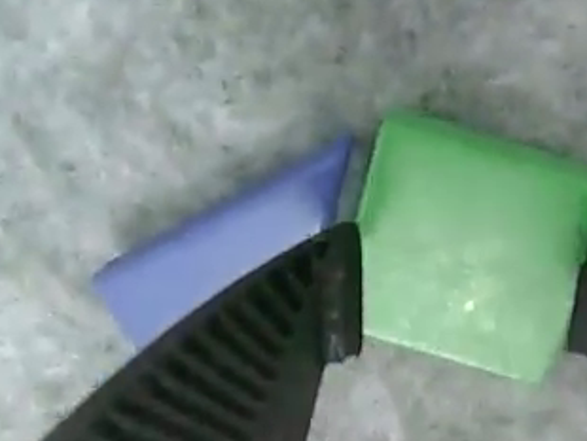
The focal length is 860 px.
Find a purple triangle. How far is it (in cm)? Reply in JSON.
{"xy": [156, 284], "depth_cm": 14.1}
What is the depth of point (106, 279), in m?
0.143
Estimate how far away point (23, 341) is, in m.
0.157
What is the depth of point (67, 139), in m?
0.143
